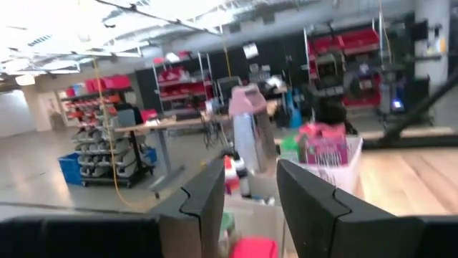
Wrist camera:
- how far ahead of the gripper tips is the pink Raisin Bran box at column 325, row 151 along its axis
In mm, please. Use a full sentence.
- The axial distance from the jaws to the pink Raisin Bran box is 310 millimeters.
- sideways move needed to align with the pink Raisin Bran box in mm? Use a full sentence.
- The off-center distance of the pink Raisin Bran box from the gripper centerline is 171 millimeters to the right.
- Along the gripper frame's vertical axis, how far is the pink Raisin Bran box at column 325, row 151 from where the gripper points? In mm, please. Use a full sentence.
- The up/down offset of the pink Raisin Bran box at column 325, row 151 from the tool axis, in the tool frame, is 134 millimeters down.
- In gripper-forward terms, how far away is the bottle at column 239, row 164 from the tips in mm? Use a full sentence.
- The approach depth from the fingertips to the bottle at column 239, row 164 is about 344 millimeters.
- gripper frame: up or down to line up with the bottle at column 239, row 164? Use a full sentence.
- In the end effector's frame, pointing straight at the bottle at column 239, row 164 requires the gripper to move down.
